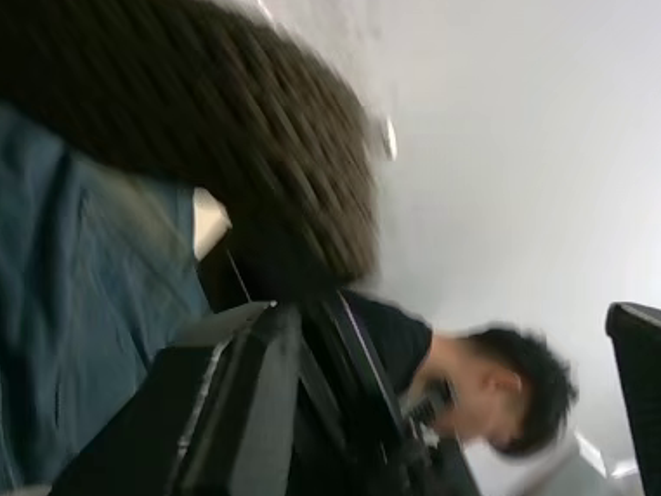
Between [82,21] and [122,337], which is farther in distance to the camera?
[122,337]

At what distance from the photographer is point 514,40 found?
87.1 centimetres

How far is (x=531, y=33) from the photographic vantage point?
0.866m

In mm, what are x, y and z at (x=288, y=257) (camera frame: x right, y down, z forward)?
(-6, 1, 107)

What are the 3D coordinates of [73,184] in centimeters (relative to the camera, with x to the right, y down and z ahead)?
(-12.4, -3.0, 35.0)

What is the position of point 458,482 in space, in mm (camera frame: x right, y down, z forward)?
(32, 59, 165)

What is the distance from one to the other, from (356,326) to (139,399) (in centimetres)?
9.3

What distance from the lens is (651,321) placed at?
0.271 ft

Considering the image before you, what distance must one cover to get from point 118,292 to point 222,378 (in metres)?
0.311

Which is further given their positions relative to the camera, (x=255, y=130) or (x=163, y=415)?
(x=255, y=130)

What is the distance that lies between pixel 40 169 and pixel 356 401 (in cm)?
22.4

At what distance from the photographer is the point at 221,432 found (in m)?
0.064

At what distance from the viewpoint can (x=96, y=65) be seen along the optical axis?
0.346 ft

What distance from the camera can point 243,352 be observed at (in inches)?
2.93

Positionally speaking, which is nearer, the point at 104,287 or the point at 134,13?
the point at 134,13

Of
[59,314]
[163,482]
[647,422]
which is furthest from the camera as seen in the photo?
[59,314]

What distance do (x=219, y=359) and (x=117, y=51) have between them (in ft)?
0.174

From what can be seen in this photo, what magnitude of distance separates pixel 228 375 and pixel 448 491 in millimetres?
109

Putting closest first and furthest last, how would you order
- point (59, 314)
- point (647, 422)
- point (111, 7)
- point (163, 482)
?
1. point (163, 482)
2. point (647, 422)
3. point (111, 7)
4. point (59, 314)

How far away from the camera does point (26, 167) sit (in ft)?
1.032

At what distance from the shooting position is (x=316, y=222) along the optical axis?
4.02 inches

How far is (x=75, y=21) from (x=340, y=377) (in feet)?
0.296

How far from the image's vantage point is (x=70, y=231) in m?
0.332
